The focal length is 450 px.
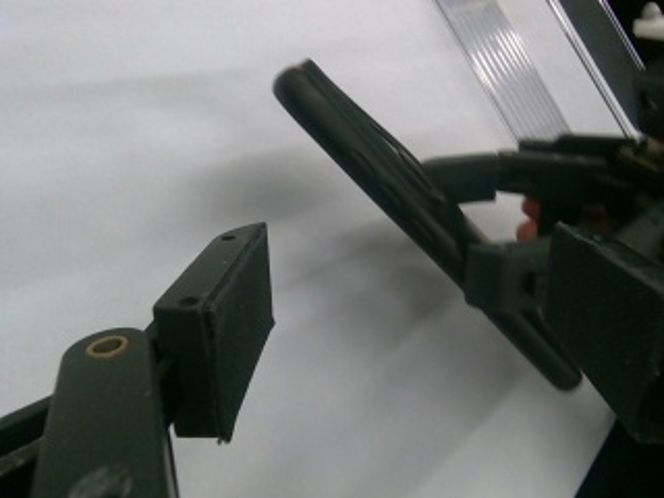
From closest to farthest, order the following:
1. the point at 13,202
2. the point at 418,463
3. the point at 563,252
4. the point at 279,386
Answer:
the point at 563,252, the point at 13,202, the point at 279,386, the point at 418,463

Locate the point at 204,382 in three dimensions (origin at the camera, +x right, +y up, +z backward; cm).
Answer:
(-1.9, -2.0, -7.0)

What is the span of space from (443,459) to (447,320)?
0.072m

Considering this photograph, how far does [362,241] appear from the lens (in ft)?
0.784

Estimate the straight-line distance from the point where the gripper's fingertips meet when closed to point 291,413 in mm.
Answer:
111

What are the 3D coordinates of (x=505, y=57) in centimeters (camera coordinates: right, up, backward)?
(14.8, 16.4, -37.4)

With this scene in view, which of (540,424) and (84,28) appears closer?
(84,28)

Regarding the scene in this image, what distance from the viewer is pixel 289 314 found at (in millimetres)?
206

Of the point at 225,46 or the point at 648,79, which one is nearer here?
the point at 648,79

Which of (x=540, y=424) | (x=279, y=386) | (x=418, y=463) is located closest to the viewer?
(x=279, y=386)

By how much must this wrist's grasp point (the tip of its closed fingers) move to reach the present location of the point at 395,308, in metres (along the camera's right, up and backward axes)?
(0.016, -0.029, -0.125)

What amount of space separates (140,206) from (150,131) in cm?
3.6

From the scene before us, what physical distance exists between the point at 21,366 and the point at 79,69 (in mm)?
120

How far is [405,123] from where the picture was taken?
0.939ft

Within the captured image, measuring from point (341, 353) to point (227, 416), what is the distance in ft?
0.461

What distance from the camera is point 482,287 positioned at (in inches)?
5.54

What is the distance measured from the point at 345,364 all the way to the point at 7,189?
0.491ft

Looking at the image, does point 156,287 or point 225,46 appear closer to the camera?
point 156,287

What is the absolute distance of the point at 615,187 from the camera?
18.5 centimetres

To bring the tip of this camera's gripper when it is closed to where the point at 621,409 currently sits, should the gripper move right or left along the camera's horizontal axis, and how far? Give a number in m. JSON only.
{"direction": "right", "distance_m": 0.035}

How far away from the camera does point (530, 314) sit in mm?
153

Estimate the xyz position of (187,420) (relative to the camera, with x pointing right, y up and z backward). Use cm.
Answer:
(-2.3, -2.7, -7.3)

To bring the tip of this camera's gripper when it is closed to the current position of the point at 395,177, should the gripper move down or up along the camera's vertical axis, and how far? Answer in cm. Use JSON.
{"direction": "up", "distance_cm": 2.6}

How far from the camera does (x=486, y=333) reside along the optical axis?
0.264 metres

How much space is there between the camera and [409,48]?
0.314 metres

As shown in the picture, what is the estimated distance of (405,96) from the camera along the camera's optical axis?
29.5 cm

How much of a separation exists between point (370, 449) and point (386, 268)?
0.090m
